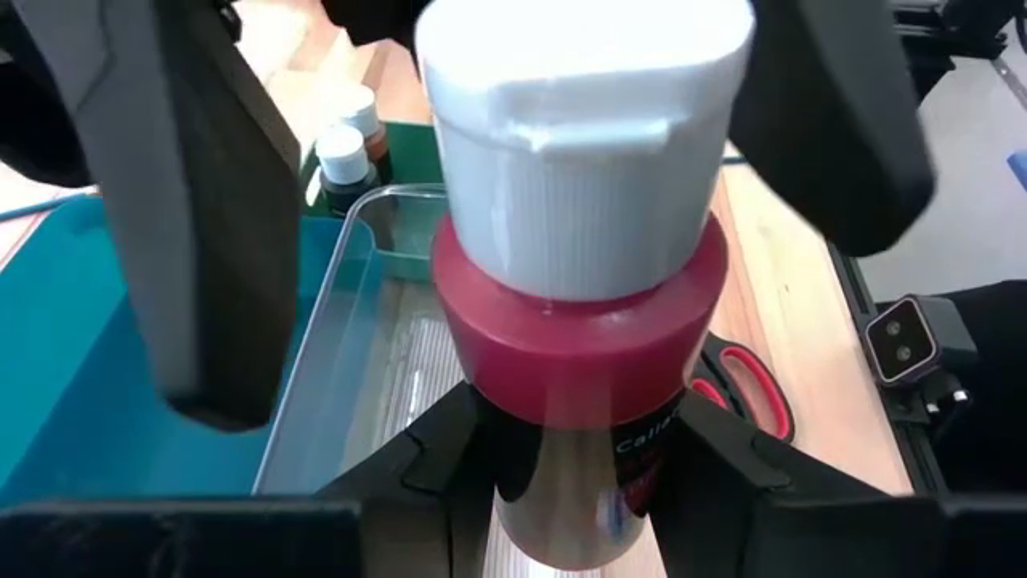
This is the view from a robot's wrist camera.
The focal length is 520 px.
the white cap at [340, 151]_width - 25 mm
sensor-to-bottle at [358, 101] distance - 313 mm
